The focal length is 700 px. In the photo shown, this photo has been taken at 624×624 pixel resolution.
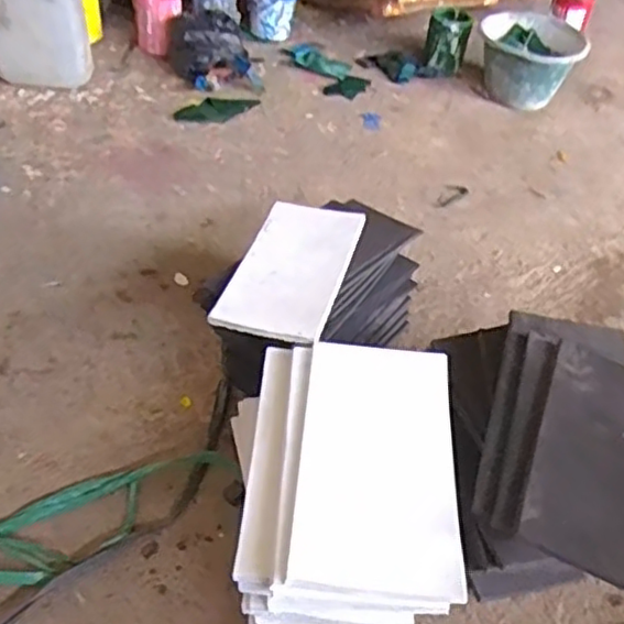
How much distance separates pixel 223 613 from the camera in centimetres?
79.6

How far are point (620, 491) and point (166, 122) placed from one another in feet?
3.704

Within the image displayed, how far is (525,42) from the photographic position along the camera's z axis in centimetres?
161.1

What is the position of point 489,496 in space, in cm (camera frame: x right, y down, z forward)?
(17.8, 18.6, 70.3)

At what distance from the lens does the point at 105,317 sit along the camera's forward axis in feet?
3.600

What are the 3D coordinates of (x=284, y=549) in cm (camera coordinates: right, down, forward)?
(-2.5, 21.9, 64.5)

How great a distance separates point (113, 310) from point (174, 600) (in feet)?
1.561

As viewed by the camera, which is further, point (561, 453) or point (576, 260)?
point (576, 260)

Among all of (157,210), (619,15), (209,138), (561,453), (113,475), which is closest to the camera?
(561,453)

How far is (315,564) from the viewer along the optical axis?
63.3 centimetres

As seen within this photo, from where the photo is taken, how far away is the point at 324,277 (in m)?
0.919

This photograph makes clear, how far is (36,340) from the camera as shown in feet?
3.415

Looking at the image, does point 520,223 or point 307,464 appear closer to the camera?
point 307,464

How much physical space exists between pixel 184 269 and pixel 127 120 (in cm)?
45.6

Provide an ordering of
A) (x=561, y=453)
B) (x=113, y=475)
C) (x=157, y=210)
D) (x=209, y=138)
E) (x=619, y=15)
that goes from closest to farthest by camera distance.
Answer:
(x=561, y=453) → (x=113, y=475) → (x=157, y=210) → (x=209, y=138) → (x=619, y=15)

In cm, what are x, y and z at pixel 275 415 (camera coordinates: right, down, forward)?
(-4.0, 11.5, 77.7)

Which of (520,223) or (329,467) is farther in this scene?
(520,223)

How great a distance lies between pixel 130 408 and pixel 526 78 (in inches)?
45.52

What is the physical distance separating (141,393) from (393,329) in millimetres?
388

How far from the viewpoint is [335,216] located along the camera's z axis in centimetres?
101.5

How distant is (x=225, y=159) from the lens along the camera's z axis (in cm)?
139.7

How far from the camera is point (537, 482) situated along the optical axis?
2.247ft

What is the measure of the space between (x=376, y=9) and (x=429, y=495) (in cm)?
133.0
